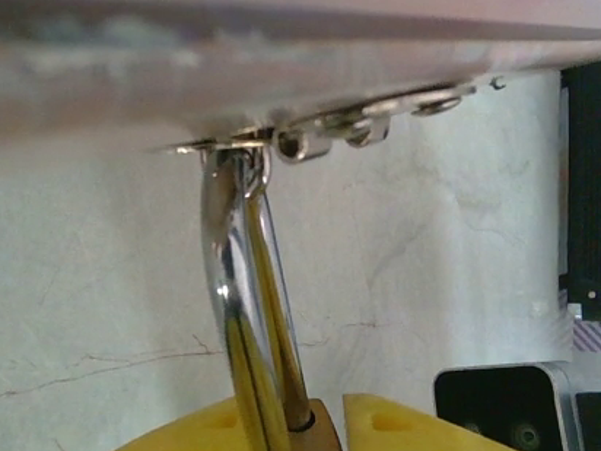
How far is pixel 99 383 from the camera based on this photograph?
4.95 inches

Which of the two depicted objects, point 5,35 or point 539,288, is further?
point 539,288

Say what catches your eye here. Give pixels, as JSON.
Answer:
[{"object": "hasp", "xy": [273, 143]}]

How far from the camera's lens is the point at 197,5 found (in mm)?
45

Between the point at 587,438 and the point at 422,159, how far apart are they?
0.149 metres

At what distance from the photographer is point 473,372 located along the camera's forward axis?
0.184 metres

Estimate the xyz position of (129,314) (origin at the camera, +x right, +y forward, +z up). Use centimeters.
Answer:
(-3.9, 13.2, -2.0)

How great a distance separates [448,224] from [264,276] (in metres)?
0.250

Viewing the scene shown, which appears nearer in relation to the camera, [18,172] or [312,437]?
[312,437]

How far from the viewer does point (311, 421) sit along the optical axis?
3.12 inches

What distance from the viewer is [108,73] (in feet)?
0.145

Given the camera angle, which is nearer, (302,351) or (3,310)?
(3,310)

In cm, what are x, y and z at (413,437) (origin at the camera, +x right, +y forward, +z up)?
(1.5, 7.4, -2.7)

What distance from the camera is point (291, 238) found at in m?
0.185

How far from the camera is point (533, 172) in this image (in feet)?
1.576

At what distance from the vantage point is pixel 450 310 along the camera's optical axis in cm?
30.7

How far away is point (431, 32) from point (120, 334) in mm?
98
